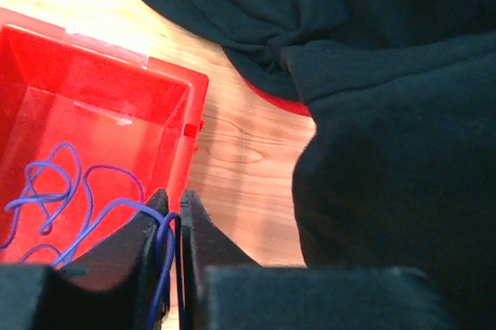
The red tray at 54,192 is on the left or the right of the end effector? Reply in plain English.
The side of the gripper that the red tray at 54,192 is on is the left.

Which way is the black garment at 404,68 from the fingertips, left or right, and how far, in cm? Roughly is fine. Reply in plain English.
The arm's lateral step to align the jaws with the black garment at 404,68 is 6 centimeters to the right.

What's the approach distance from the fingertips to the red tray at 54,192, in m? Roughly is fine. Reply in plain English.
Ignoring sideways offset, the red tray at 54,192 is ahead of the fingertips along the tool axis by 0.06 meters.

